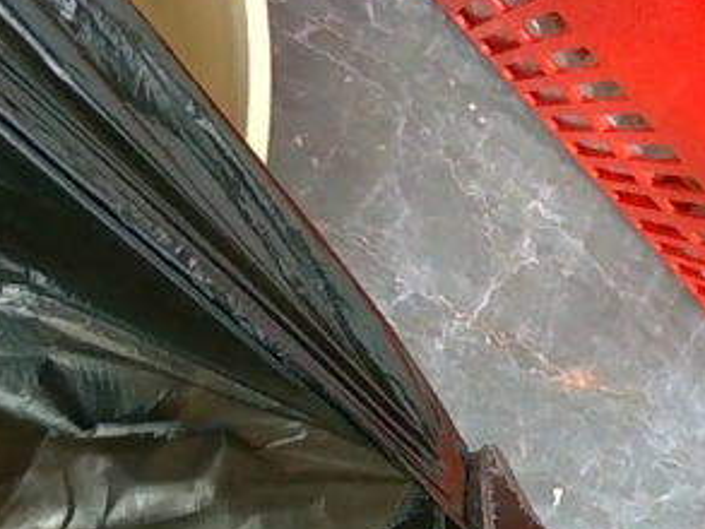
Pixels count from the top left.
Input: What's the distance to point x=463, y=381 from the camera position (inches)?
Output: about 16.6 inches
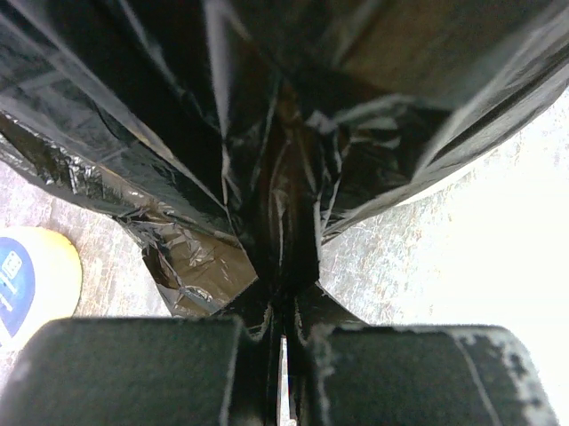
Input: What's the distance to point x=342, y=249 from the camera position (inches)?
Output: about 9.8 inches
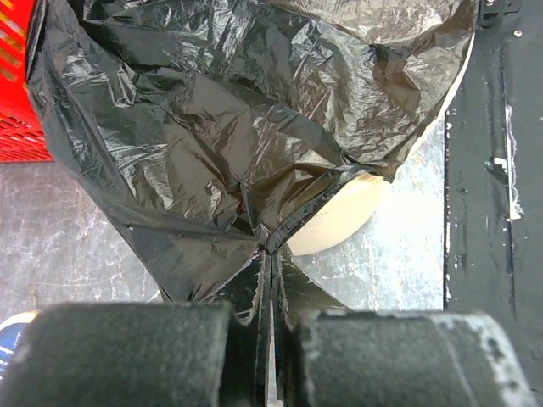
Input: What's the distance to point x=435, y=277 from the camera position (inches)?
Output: about 13.4 inches
